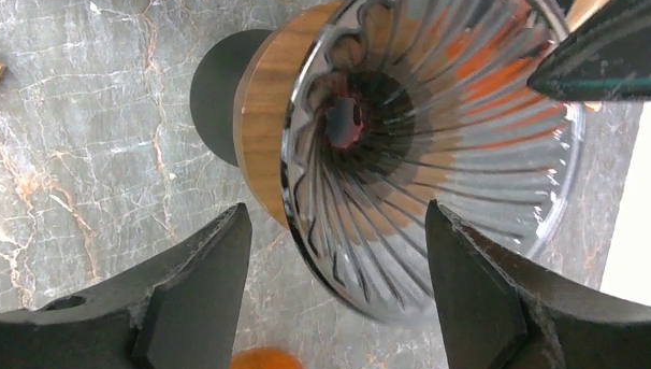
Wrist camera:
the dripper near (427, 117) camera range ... 0.188 m.
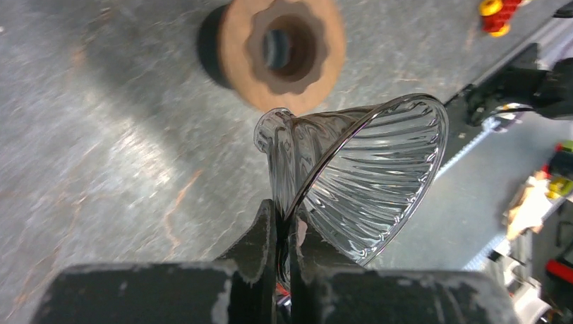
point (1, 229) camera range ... 0.303 m.
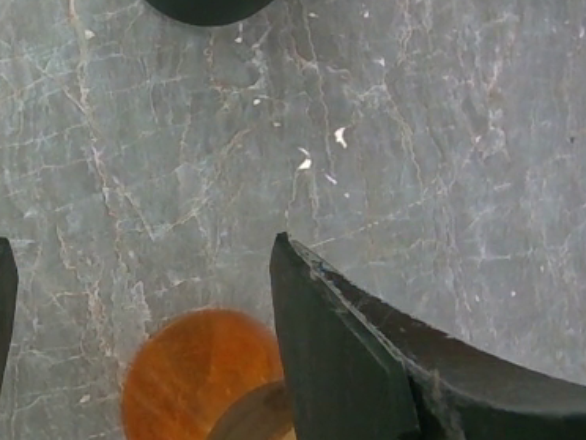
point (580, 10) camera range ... 0.441 m.
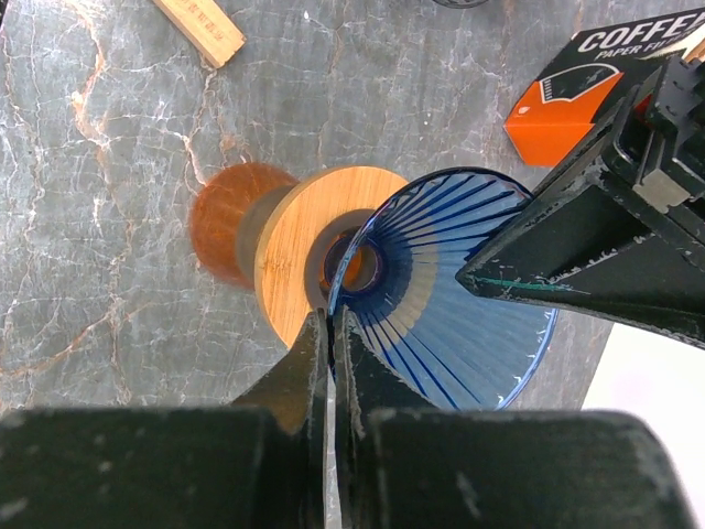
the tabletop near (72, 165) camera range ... 0.280 m.
